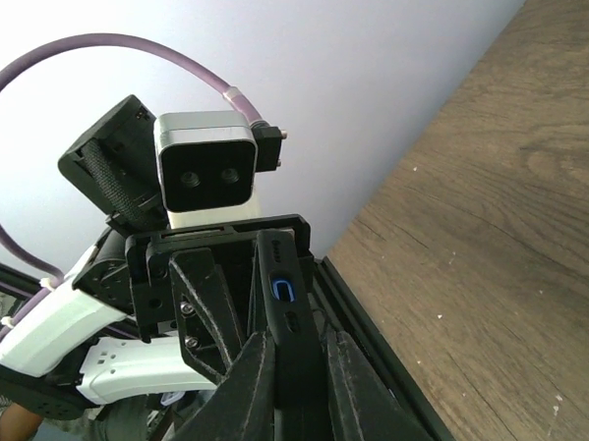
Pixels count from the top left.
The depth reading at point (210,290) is 17.1 centimetres.
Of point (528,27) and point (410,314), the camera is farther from point (528,27).
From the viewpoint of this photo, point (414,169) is 60.7 centimetres away.
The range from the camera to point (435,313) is 43.4 centimetres.
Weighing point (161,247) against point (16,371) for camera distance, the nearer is point (161,247).
